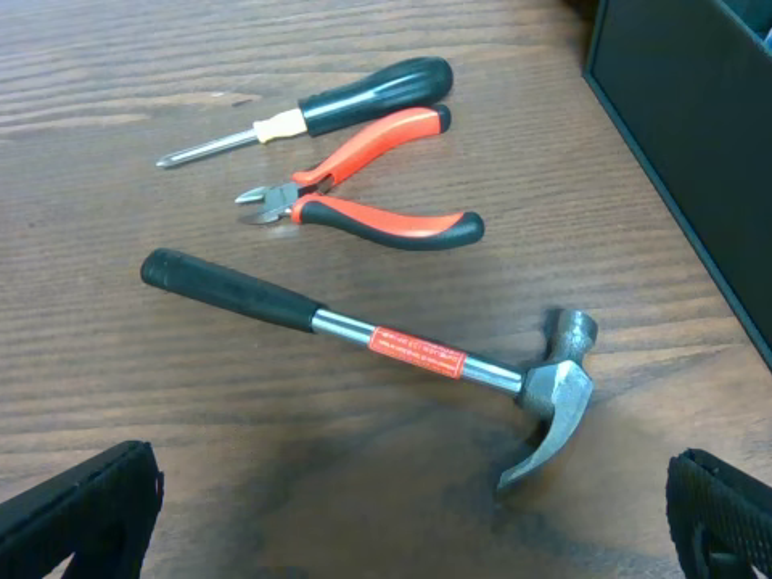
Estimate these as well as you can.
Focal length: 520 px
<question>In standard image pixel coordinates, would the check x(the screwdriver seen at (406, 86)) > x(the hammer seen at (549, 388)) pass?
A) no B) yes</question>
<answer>A) no</answer>
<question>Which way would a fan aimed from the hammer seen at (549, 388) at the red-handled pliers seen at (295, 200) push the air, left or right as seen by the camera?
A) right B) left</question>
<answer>B) left</answer>
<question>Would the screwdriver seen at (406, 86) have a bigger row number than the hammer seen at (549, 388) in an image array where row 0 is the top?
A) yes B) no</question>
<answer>B) no</answer>
